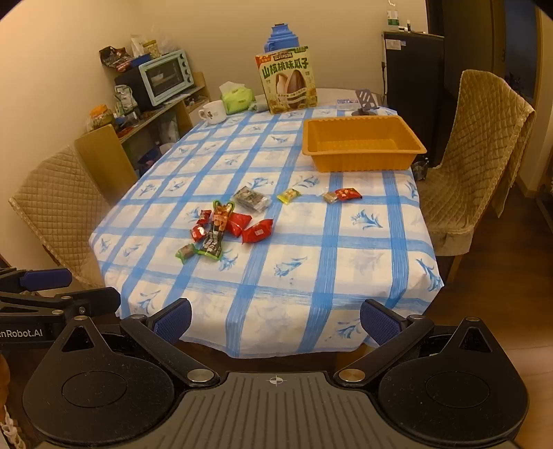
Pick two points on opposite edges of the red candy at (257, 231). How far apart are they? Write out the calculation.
Actual size ≈ 6.1 cm
Edges: (242, 240), (272, 224)
Size in the image = √((272 - 242)² + (240 - 224)²) = 34 px
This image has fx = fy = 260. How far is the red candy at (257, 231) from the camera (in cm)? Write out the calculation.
Distance = focal length · actual size / size in the image = 260 · 6.1 / 34 = 46.6 cm
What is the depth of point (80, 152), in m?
1.132
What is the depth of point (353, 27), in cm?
106.5
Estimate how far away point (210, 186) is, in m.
0.632
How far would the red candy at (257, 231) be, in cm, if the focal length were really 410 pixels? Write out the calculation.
Distance = focal length · actual size / size in the image = 410 · 6.1 / 34 = 73.6 cm
